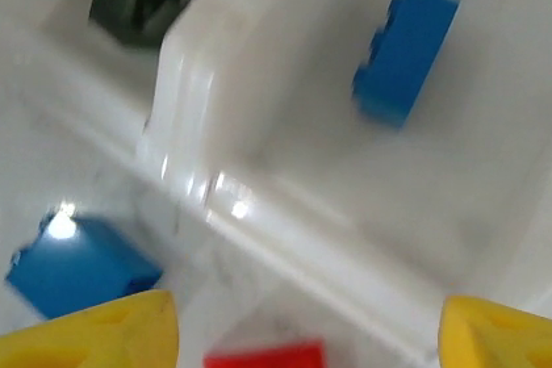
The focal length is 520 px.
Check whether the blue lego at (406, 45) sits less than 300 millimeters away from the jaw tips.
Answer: Yes
